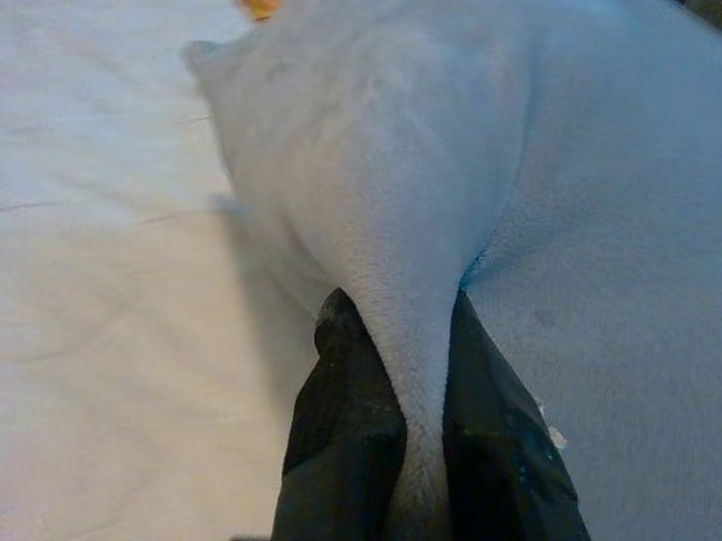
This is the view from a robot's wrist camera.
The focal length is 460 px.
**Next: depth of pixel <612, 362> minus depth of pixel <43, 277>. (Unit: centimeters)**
-21.8 cm

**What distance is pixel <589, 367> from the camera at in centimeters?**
9.6 cm

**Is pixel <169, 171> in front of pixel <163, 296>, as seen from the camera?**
no

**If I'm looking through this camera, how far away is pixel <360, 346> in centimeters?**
6.5 cm

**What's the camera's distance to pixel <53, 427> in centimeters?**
24.8 cm

